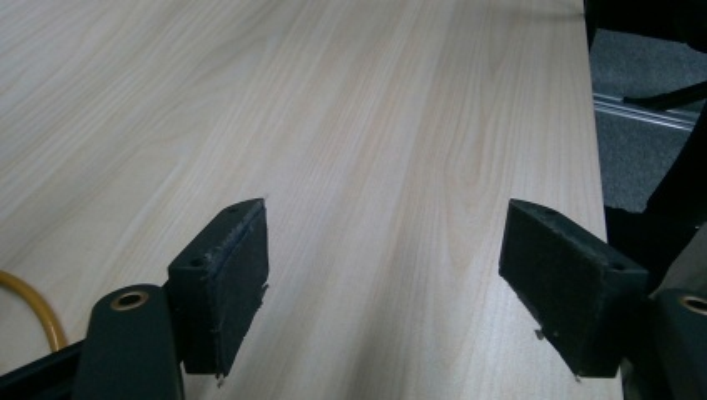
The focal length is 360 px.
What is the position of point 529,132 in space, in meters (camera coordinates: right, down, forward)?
(0.108, -0.042, 0.221)

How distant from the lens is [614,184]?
1.059 m

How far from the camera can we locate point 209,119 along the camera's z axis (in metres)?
0.223

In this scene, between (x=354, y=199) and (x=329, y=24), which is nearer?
(x=354, y=199)

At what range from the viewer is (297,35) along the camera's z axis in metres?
0.276

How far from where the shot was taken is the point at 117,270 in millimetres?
165

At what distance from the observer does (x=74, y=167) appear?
0.200 metres

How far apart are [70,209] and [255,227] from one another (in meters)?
0.152

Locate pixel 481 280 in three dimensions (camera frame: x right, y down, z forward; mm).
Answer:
(59, 37, 166)

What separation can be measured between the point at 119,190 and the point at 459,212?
0.180 meters

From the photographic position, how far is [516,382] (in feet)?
0.466

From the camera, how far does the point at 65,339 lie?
0.148 meters

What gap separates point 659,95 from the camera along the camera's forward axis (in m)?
1.244

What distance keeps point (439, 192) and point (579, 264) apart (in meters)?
0.125

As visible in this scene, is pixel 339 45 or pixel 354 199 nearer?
pixel 354 199

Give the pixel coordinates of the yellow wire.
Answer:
[35,304]

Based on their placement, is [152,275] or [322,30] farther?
[322,30]

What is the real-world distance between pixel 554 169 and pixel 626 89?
1.454 metres
